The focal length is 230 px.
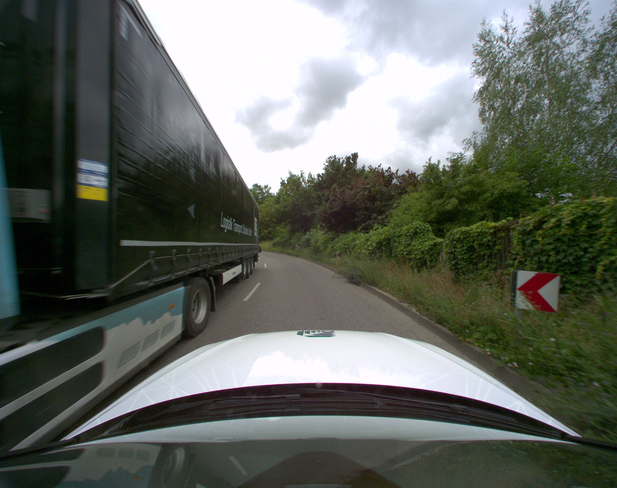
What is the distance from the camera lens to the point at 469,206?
713 cm

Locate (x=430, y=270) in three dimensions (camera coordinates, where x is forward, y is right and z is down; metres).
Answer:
(5.64, 2.87, 0.67)

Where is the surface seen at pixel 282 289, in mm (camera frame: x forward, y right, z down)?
(8106, -1060, 1610)

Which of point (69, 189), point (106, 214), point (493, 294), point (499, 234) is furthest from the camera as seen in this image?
point (499, 234)

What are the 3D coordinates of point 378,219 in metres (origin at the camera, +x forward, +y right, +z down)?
(12.68, 3.59, -1.26)

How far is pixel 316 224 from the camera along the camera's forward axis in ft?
92.0

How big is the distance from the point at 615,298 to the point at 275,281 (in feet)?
28.9

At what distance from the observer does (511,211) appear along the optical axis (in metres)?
8.14

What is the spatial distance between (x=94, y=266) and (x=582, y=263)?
5315 mm

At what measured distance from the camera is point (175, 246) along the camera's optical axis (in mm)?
2882

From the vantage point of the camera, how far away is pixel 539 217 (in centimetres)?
351

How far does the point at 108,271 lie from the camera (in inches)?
82.1

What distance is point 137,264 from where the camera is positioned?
2482 mm

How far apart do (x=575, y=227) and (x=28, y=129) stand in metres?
5.45

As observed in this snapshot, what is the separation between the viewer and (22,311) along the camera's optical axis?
1.46 meters

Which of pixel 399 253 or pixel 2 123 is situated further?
pixel 399 253

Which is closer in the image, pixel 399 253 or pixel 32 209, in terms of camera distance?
pixel 32 209

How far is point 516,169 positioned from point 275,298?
981cm

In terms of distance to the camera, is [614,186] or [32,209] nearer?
[32,209]

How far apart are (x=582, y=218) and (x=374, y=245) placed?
21.8 ft

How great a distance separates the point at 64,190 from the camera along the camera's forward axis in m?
1.71

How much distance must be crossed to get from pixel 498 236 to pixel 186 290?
5475mm

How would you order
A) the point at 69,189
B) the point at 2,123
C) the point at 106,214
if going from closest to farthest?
1. the point at 2,123
2. the point at 69,189
3. the point at 106,214
